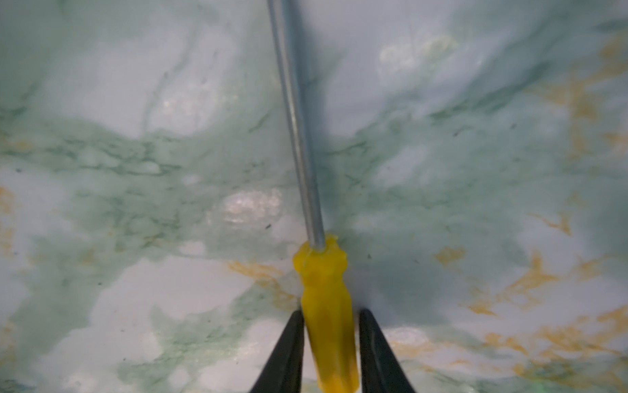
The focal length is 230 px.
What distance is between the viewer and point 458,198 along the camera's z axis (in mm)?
70

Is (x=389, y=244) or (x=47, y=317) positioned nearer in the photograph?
(x=389, y=244)

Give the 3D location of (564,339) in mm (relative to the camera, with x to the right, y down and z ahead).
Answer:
(105, 56, 93)

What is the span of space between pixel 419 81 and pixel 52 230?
0.132 meters

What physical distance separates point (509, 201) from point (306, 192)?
0.206ft

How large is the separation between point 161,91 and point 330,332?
88mm

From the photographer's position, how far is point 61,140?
71 millimetres

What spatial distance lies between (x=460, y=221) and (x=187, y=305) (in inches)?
4.35

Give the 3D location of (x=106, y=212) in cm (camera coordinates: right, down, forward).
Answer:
(-7.2, 0.5, 8.1)

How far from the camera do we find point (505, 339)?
0.312ft

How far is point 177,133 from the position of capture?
0.221 ft

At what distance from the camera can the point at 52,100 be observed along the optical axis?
6.6cm

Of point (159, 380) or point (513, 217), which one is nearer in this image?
point (513, 217)

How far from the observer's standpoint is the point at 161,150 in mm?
70

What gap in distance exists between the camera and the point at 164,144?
0.069 meters

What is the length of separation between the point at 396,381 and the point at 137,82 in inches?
3.99

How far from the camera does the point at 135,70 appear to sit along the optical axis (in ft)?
0.200

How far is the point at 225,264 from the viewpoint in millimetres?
87

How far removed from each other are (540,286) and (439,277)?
0.037 m

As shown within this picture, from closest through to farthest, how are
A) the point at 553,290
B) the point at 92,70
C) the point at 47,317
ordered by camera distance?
the point at 92,70 < the point at 553,290 < the point at 47,317

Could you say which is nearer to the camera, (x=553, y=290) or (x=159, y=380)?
(x=553, y=290)

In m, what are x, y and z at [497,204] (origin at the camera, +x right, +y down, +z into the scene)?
(0.057, 0.002, 0.070)

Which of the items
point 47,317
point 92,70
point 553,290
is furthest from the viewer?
point 47,317
